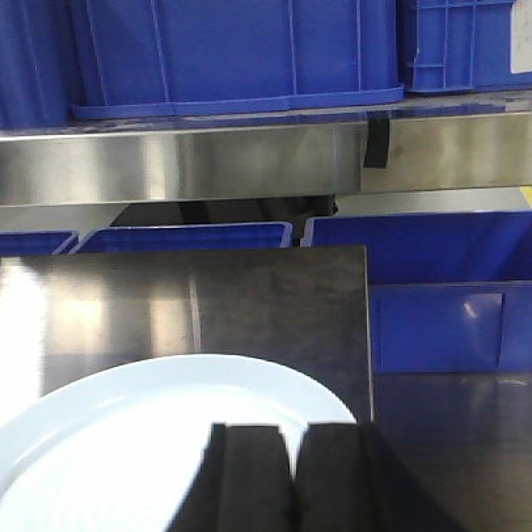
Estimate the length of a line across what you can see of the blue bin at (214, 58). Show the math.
Real span ≈ 33.1 cm
Opposite edges: (80, 58), (396, 58)
Span in the image = 396 - 80 = 316 px
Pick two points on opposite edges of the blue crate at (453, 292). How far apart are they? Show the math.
Real span ≈ 29.6 cm
Opposite edges: (453, 214), (454, 371)
Span in the image = √((454 - 453)² + (371 - 214)²) = 157 px
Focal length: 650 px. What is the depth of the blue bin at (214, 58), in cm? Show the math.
Distance from the camera = focal length × real span / span in the image = 650 × 33.1 / 316 = 68.1 cm
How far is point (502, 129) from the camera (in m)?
0.505
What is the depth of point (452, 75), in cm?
67.7
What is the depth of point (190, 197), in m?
0.552
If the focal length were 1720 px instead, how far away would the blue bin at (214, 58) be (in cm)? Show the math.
Distance from the camera = focal length × real span / span in the image = 1720 × 33.1 / 316 = 180.2 cm
